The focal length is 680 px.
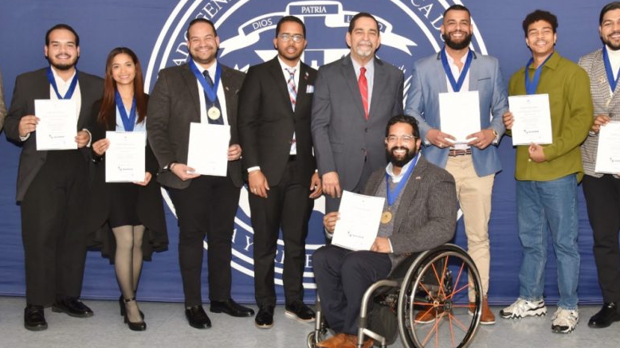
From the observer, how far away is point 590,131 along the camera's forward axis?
3770 millimetres

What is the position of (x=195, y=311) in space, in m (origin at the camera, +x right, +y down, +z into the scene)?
(-0.67, 0.81, 4.06)

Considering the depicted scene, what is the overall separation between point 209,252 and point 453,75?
1807mm

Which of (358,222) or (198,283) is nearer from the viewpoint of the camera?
(358,222)

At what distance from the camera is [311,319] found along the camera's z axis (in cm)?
401

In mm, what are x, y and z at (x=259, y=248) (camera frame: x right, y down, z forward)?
(-299, 439, 4055)

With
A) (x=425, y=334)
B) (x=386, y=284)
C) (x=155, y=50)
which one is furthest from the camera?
(x=155, y=50)

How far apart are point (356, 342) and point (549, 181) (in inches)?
58.1

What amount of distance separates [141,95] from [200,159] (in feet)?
1.72

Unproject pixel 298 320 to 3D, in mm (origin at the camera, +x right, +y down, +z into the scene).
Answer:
(-68, 876, 4090)

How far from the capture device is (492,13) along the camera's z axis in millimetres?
4297

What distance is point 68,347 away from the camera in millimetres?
3693

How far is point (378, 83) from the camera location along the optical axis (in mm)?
3851

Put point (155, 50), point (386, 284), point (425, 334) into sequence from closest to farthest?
point (386, 284) → point (425, 334) → point (155, 50)

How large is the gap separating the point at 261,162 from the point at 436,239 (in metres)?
1.22

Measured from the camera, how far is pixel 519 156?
12.9 ft

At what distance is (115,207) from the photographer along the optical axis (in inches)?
152

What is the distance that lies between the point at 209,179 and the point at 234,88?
0.56 m

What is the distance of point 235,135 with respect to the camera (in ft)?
13.2

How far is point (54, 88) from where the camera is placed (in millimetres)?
4041

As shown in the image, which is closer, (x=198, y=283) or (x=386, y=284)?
(x=386, y=284)

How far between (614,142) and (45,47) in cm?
332

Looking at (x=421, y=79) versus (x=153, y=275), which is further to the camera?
(x=153, y=275)
